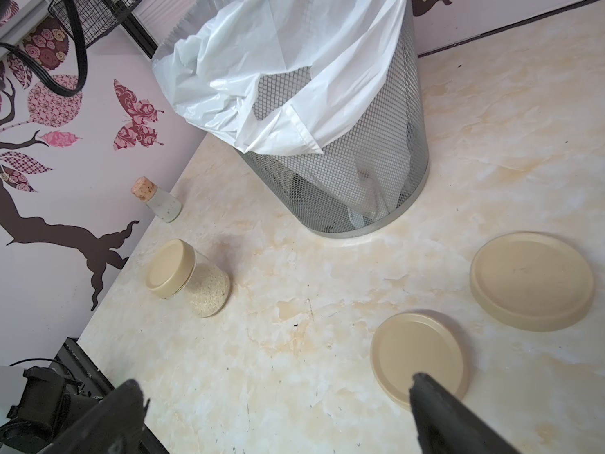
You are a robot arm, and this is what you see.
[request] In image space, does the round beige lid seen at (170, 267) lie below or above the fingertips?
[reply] Above.
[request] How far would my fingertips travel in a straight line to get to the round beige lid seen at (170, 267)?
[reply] 334 millimetres.
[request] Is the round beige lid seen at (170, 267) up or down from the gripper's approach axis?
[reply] Down.
